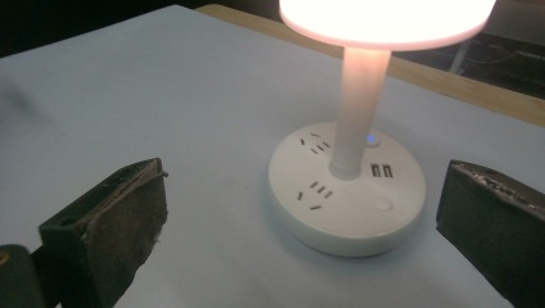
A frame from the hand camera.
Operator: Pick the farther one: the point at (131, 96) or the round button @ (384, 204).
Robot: the point at (131, 96)
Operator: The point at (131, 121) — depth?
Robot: 30.7 cm
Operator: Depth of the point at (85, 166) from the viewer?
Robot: 26.1 cm
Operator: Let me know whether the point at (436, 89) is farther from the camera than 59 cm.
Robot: no
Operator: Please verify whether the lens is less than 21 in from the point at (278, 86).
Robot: yes
